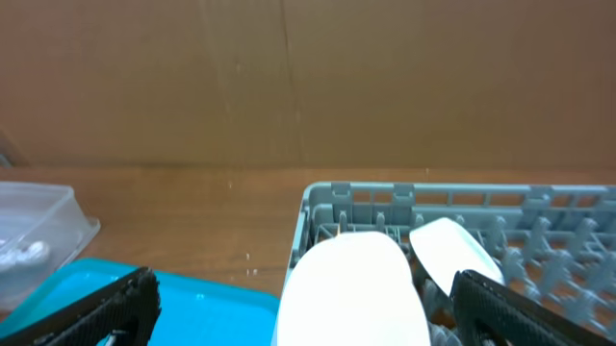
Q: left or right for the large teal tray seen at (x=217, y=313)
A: left
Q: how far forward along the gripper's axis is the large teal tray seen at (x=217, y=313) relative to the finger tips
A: ~0.245 metres
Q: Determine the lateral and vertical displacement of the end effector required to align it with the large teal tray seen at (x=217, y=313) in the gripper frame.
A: 0.127 metres to the left / 0.297 metres down
